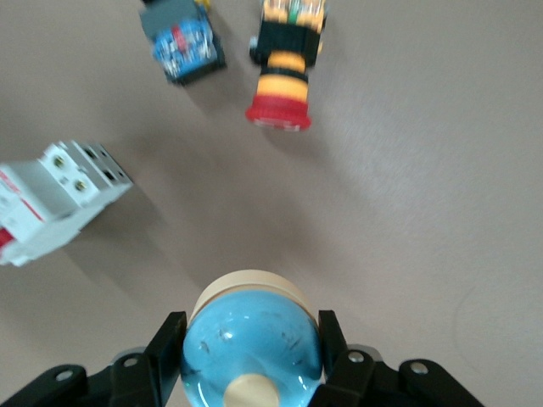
please estimate depth for the spot at pixel <26, 207>
Reply in plain English. Answer: The spot at pixel <26, 207> has a depth from the camera of 16.7 cm.
depth of the breaker
Reply in plain English. Answer: Seen from the camera, the breaker lies at a depth of 17.6 cm.
